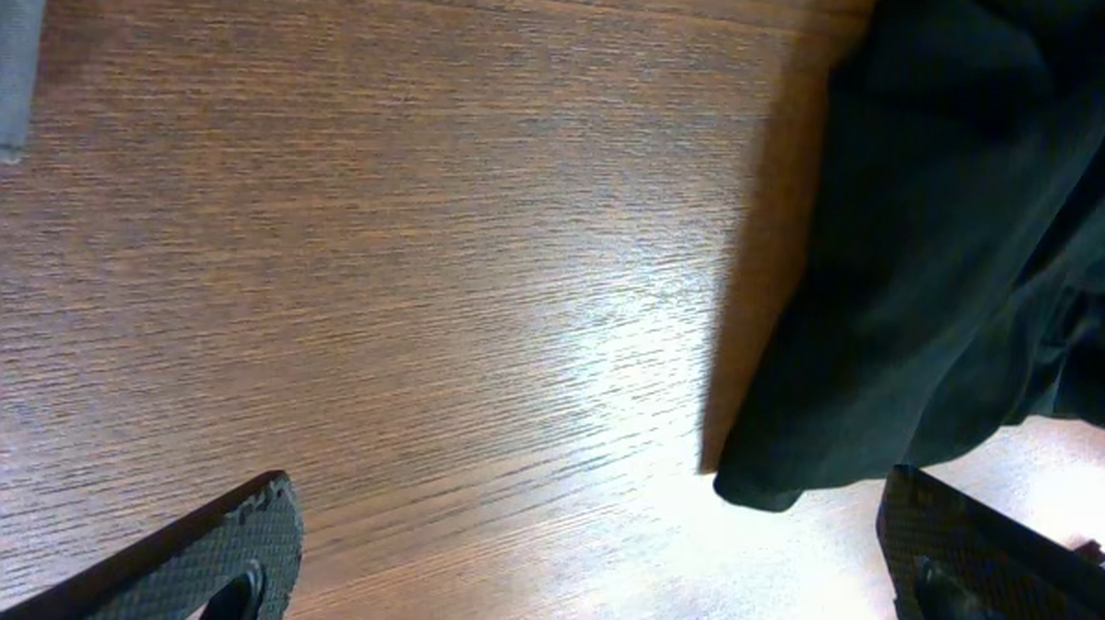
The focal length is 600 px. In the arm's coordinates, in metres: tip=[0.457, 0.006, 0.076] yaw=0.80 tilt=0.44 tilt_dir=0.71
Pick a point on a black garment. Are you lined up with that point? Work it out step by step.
Black garment: at (1050, 43)
Spot straight below the gripper: (458, 275)
Error right in the image ≈ 0.202 m
Error up in the image ≈ 0.054 m
Image right, in the arm's axes = (cos(yaw), sin(yaw)) = (cos(0.80), sin(0.80)) = (0.697, 0.717)
Image up, in the arm's axes = (-sin(yaw), cos(yaw)) = (-0.717, 0.697)
Move = error right × image right + error up × image up = 0.202 × (0.697, 0.717) + 0.054 × (-0.717, 0.697) = (0.102, 0.182) m
Target = tip + move = (0.457, 0.006) + (0.102, 0.182) = (0.559, 0.188) m
Distance to move = √(0.102² + 0.182²) = 0.209 m
Lined up (within 0.02 m)? 0.209 ≥ 0.02, so no
